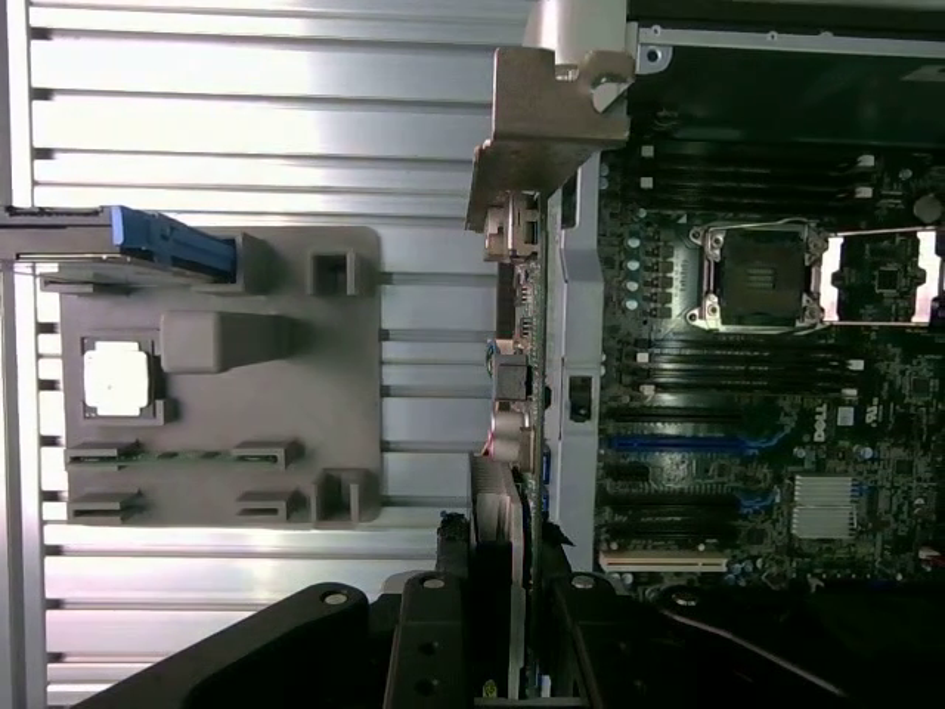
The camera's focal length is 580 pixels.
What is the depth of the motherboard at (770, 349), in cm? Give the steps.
Real size: about 30.6 cm
Endpoints: (770, 146), (770, 587)
Size in the image = 587 - 146 = 441 px
Depth = focal length * real size / size in the image = 580 * 30.6 / 441 = 40.2 cm
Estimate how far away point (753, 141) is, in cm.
38.9
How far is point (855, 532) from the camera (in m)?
0.410
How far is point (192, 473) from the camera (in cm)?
40.4
